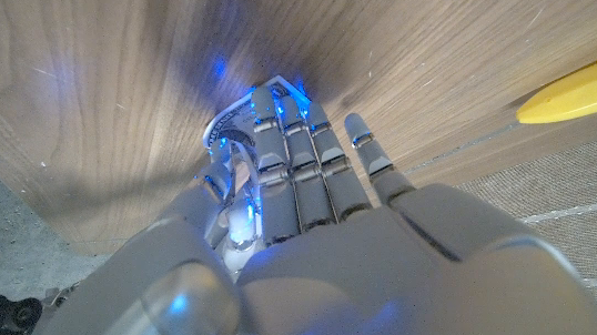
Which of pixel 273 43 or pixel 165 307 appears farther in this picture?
pixel 273 43

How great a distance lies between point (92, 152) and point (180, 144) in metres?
0.055

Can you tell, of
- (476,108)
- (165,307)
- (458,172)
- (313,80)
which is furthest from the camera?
(458,172)

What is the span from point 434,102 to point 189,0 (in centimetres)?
14.6

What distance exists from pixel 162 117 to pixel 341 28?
0.103 m

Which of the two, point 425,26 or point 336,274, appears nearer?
point 336,274

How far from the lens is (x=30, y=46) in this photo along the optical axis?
9.6cm

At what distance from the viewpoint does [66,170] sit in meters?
0.180

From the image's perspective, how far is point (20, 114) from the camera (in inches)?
5.01

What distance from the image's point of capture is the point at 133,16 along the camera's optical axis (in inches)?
3.54

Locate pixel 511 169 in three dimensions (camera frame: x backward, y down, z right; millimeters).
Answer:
(-308, 2, 269)

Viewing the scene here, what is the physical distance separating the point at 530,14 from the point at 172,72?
0.162 meters

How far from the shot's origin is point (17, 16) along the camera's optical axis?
8.6cm

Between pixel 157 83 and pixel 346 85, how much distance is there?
9.4 cm

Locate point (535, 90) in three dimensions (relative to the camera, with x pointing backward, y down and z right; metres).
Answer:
(-0.159, -0.047, 0.156)

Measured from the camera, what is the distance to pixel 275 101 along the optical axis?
5.04 inches

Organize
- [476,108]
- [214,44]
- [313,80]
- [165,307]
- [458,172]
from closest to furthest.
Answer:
[165,307], [214,44], [313,80], [476,108], [458,172]

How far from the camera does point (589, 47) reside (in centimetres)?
13.0

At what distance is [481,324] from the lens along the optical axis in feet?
0.157

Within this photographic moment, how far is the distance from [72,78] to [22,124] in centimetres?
5.3

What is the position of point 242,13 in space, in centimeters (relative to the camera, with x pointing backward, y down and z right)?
(-9.2, -5.3, -2.1)

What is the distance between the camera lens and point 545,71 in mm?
144

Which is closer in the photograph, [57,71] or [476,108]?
[57,71]
